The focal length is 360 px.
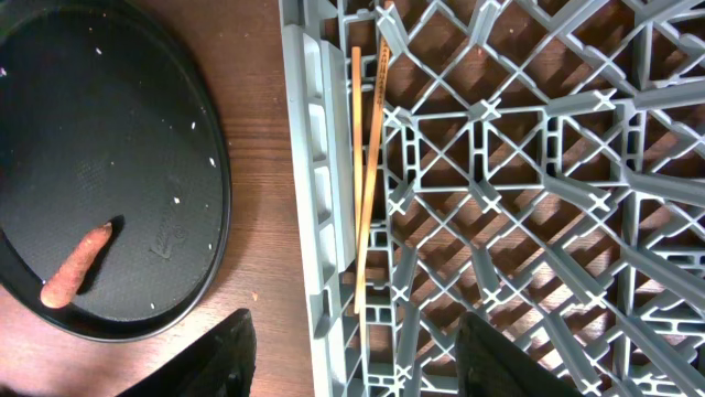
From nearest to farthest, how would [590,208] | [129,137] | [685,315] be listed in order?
1. [590,208]
2. [685,315]
3. [129,137]

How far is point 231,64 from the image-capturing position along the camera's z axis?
0.32 m

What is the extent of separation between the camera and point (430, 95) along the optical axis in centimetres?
27.5

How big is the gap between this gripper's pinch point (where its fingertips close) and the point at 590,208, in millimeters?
158

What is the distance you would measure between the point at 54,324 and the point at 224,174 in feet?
0.94

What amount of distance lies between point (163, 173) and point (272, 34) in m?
0.17

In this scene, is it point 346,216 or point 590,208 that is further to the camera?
point 346,216

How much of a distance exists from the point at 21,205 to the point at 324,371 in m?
0.42

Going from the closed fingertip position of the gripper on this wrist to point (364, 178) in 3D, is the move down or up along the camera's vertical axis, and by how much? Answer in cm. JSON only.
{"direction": "up", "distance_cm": 5.1}

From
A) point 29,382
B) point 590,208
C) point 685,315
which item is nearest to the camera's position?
point 590,208

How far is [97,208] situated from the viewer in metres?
0.38

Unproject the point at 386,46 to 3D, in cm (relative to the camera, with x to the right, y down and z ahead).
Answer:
(2.7, -11.0, 26.1)

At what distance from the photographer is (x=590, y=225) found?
0.821 ft

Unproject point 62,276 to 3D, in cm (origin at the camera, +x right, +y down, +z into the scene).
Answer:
(-30.6, 8.4, 37.8)

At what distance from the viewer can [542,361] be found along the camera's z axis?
0.29 m

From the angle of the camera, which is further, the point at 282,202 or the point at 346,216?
the point at 282,202

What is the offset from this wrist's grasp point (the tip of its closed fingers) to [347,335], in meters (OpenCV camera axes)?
(-0.001, 0.074, 0.188)

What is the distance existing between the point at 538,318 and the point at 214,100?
340 mm

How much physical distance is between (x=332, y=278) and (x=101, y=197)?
29.0cm

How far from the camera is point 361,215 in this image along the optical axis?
0.29m

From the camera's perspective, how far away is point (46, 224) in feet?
1.33

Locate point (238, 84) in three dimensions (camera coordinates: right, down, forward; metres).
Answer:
(-0.100, -0.102, 0.322)

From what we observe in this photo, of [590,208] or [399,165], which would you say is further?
[399,165]

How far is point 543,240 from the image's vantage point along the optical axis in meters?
0.28

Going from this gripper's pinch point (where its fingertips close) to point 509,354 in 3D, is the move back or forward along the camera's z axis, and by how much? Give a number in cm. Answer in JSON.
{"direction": "back", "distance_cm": 2.6}

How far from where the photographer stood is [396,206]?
0.22 metres

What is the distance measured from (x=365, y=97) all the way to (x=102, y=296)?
1.211ft
